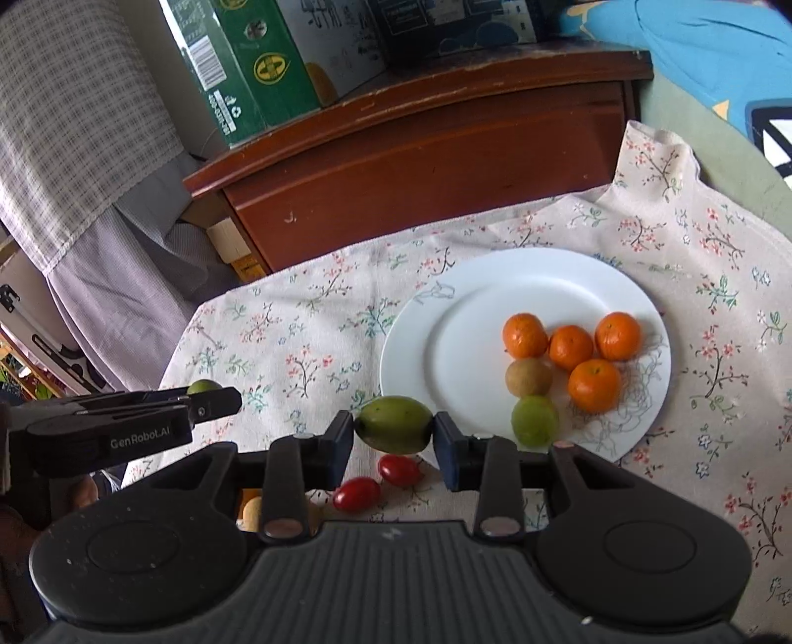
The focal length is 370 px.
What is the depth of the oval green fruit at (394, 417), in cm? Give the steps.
Actual span ~ 2.4 cm
Opposite edges: (389, 454), (398, 395)
Apparent span = sqrt((398 - 389)**2 + (454 - 395)**2) = 60 px
Distance = focal length * actual span / apparent span = 370 * 2.4 / 60 = 14.8 cm
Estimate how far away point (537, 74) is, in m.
0.238
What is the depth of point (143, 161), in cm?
46.0
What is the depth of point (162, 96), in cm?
53.6
